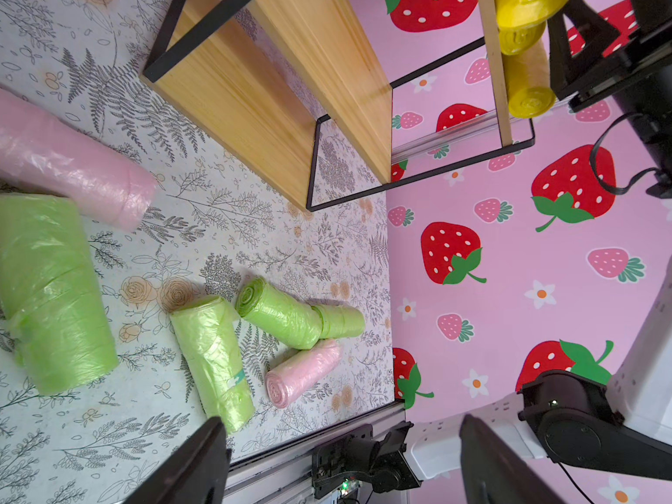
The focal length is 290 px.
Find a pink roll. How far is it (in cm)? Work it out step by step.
Location: (17, 143)
Edges: (15, 186), (53, 116)
Apparent size = √((53 - 15)² + (186 - 116)²) = 80 px
Physical size ≈ 5.7 cm
Distance from the camera = focal length × physical size / apparent size = 290 × 5.7 / 80 = 20.7 cm
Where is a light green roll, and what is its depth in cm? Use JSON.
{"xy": [343, 321], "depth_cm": 51.3}
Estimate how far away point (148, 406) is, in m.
0.289
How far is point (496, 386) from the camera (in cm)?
69.0
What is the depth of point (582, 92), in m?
0.269
